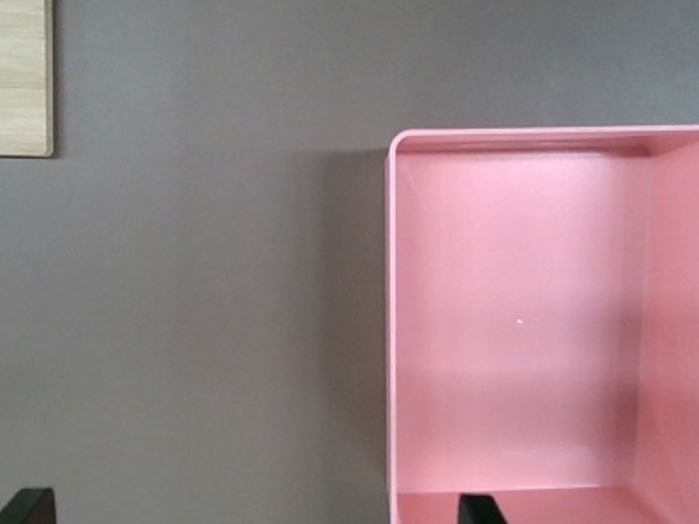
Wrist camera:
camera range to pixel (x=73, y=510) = 58.4 centimeters
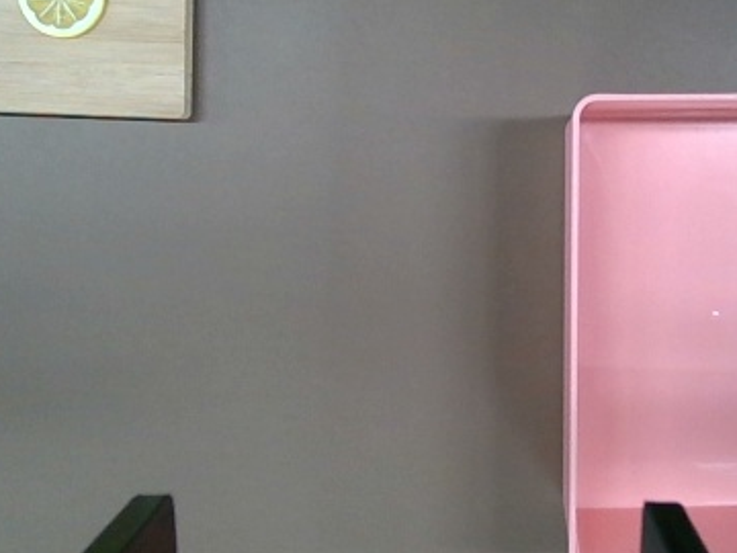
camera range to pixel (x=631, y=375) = 58.5 centimeters
